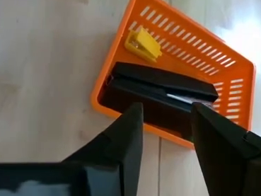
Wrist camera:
<question>How far ahead, along the approach direction, is the orange bin @ [235, 73] from the gripper fingers, in inches? A rough figure will do. Use a full sentence.</question>
<answer>The orange bin @ [235, 73] lies ahead of the gripper tips, along the gripper axis, by 6 inches.</answer>
<question>Should the end effector go left or right so it's aligned with the orange bin @ [235, 73]? Use a full sentence.</question>
<answer>Relative to my fingers, the orange bin @ [235, 73] is on my right.</answer>
<question>Please estimate the fingertips' distance from the black stapler @ [162, 88]. Measure in inches. A rough figure will do. Use a full sentence.</question>
<answer>Measured from the fingertips, the black stapler @ [162, 88] is 4 inches away.</answer>
